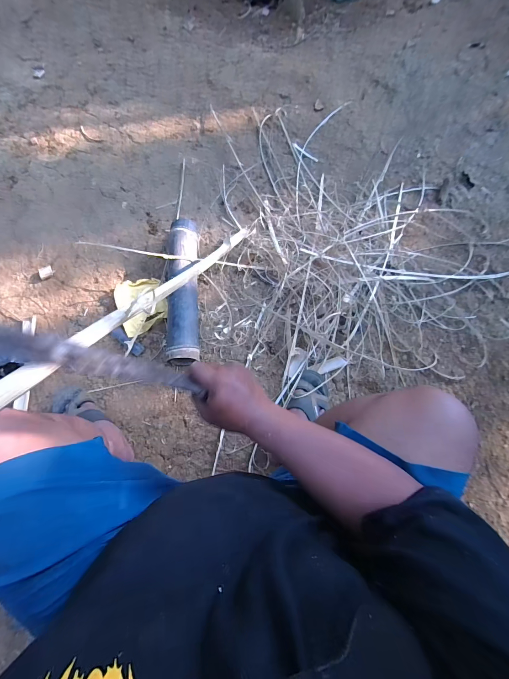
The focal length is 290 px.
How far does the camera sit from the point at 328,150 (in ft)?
4.251

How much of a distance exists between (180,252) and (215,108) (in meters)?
0.888

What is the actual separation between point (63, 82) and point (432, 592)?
6.825 feet

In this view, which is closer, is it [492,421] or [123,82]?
[492,421]

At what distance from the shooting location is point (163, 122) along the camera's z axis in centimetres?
130.8

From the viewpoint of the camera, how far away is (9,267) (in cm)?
98.3

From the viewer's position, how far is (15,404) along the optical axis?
2.699 ft

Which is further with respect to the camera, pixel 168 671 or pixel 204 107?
pixel 204 107

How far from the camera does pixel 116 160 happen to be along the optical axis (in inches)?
46.85

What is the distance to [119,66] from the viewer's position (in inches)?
57.38

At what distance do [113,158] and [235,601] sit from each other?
4.791 feet

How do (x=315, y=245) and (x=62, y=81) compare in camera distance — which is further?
(x=62, y=81)

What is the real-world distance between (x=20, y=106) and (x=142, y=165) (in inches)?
26.89

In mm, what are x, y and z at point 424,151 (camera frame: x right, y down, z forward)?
(769, -850, 1336)

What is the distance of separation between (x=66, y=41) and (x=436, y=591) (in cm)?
242.5

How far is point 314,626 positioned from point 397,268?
3.456 feet

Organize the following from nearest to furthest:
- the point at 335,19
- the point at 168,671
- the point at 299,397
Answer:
the point at 168,671, the point at 299,397, the point at 335,19

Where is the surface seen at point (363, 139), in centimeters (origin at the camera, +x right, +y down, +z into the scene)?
(49.9, -91.5, 134.6)

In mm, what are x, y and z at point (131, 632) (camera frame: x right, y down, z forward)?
(-82, 196, 197)

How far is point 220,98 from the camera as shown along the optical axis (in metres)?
1.378

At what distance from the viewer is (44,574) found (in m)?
0.332

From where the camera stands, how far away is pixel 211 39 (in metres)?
1.604

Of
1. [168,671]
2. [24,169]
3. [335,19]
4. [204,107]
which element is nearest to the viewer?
[168,671]
